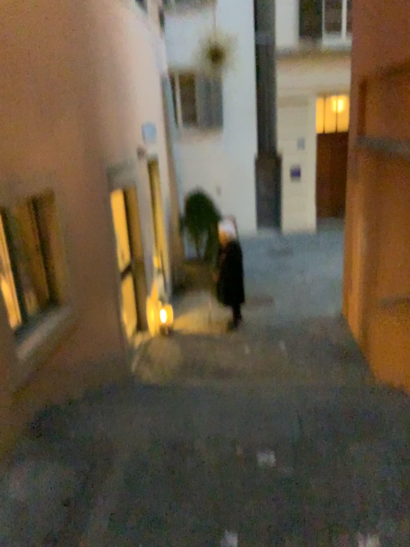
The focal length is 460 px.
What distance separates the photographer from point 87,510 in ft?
7.37

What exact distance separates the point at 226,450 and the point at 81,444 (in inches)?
34.4

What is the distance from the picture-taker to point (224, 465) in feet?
8.16

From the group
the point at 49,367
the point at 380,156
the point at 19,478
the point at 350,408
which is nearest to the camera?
the point at 19,478

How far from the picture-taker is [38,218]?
344 centimetres

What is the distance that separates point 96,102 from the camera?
14.8 ft

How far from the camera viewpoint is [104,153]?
474 centimetres

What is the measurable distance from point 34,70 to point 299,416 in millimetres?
2913

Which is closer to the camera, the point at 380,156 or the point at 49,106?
the point at 49,106

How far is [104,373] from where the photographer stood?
4.47m

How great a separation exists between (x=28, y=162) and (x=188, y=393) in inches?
77.4

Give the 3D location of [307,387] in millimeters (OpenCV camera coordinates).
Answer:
(764, 880, 3381)

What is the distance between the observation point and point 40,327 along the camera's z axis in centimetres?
317

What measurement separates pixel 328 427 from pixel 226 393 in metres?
0.84

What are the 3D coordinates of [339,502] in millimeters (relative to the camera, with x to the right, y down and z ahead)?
(649, 1123, 2193)

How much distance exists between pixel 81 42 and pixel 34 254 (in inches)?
81.5

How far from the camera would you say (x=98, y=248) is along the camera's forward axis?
14.7 feet

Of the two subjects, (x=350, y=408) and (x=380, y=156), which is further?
(x=380, y=156)

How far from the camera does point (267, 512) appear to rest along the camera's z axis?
2.15 meters

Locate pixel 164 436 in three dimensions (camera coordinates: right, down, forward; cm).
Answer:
(-24, 103, 279)

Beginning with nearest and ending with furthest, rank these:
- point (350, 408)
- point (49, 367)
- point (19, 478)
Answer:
1. point (19, 478)
2. point (350, 408)
3. point (49, 367)

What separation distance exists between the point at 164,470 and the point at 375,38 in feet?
13.3
